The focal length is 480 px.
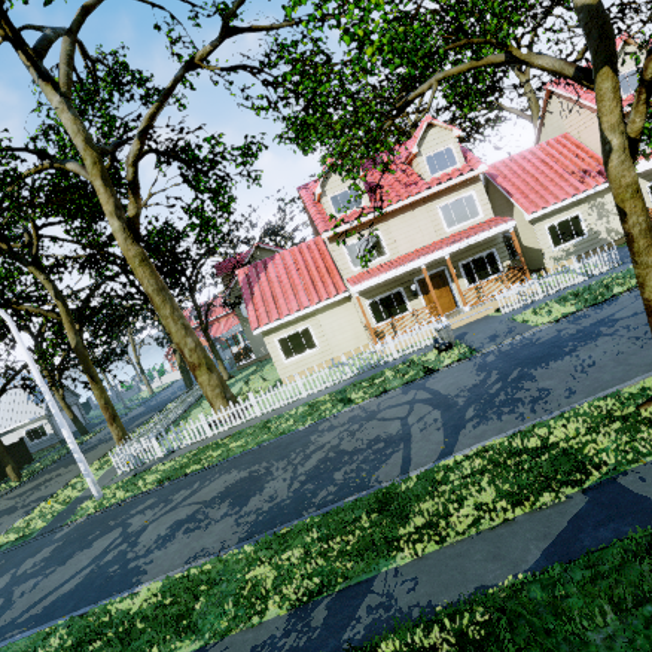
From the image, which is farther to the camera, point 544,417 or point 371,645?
point 544,417

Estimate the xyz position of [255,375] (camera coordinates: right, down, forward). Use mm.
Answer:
(-5069, 3676, 34515)

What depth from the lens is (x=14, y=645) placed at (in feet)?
31.0

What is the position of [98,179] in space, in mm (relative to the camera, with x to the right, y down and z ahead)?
(-9622, -6188, 20818)

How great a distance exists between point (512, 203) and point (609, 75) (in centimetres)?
1983

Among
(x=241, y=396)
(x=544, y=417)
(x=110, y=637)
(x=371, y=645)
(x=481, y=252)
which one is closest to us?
(x=371, y=645)

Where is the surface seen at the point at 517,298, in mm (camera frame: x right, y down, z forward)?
(8881, -1236, 21860)

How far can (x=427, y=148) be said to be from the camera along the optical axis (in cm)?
2322

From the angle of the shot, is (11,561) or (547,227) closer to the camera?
(11,561)

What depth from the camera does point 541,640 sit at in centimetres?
453

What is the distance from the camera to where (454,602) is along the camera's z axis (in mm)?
5602

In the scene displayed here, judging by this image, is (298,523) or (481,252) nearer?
(298,523)

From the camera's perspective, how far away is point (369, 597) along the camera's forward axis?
632 centimetres

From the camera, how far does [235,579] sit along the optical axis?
27.4ft

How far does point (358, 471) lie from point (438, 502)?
331 cm

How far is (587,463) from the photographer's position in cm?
721

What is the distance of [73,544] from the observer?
14325 millimetres

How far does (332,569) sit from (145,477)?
44.4 feet

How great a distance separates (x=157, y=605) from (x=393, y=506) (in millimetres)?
4637

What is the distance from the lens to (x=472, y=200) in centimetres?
2349

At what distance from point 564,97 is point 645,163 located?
6455mm

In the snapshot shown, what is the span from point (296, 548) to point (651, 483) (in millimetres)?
5618

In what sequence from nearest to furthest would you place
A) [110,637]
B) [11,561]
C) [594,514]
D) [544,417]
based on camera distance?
[594,514], [110,637], [544,417], [11,561]
